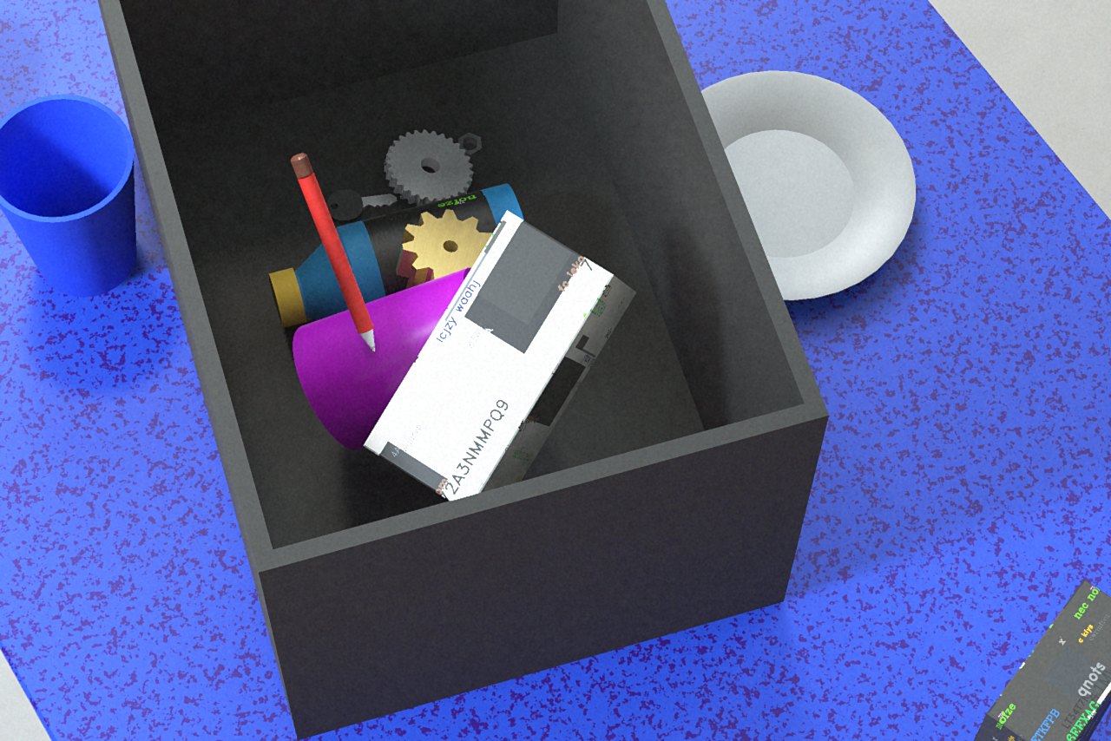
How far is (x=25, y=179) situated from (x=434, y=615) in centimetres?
36.1

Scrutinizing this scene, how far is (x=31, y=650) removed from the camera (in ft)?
4.332

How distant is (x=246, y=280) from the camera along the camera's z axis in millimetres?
1417

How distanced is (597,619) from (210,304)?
294mm

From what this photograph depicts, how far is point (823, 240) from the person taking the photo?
1.432m

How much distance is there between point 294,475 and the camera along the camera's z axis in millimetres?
1364

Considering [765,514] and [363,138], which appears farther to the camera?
[363,138]

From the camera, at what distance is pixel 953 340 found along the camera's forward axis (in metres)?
1.409

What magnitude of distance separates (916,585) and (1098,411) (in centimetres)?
14.6

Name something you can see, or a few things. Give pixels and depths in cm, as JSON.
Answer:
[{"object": "key", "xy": [355, 205], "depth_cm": 143.6}, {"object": "box", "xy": [500, 363], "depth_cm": 119.6}]

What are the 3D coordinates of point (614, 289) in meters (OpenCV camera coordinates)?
(0.028, -0.038, 1.211)

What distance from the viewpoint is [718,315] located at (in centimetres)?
127.1

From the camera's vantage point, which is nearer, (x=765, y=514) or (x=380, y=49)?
(x=765, y=514)

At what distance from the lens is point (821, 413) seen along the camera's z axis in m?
1.142

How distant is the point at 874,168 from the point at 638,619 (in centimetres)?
31.4

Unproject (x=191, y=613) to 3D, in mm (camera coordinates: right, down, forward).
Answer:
(-188, 125, 1331)

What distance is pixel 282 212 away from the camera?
4.716ft
